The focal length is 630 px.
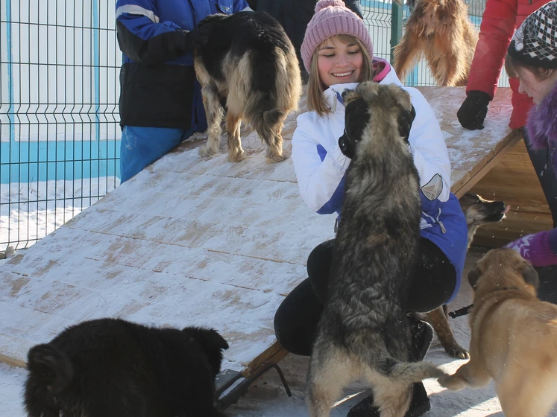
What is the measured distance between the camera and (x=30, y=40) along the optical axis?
7596mm

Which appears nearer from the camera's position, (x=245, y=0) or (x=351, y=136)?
(x=351, y=136)

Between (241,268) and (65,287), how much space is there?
1160 mm

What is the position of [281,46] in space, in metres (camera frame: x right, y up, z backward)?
(0.02, 1.31, -5.09)

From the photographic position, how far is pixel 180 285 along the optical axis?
3704 millimetres

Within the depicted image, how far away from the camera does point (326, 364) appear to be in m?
2.26

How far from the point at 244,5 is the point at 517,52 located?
11.5 feet

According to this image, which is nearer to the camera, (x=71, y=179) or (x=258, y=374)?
(x=258, y=374)

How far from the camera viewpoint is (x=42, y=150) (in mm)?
8716

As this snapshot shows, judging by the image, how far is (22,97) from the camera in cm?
784

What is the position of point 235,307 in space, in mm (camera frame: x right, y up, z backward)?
(-229, -524, -3364)

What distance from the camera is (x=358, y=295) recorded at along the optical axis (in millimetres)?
2264

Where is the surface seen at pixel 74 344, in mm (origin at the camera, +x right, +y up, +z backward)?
(-724, -483, -2275)

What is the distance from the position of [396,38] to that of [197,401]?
6473 mm

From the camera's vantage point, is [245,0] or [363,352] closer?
[363,352]

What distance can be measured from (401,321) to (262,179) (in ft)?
8.30

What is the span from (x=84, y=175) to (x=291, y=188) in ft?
17.6

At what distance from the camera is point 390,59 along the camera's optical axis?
8049 mm

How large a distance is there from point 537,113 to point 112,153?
7.53 metres

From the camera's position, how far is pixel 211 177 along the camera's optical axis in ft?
16.3

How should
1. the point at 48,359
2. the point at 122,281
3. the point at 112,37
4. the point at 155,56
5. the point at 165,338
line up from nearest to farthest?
the point at 48,359, the point at 165,338, the point at 122,281, the point at 155,56, the point at 112,37

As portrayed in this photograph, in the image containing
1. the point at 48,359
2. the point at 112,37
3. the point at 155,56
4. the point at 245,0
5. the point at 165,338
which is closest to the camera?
the point at 48,359

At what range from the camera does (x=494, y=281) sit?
266 centimetres
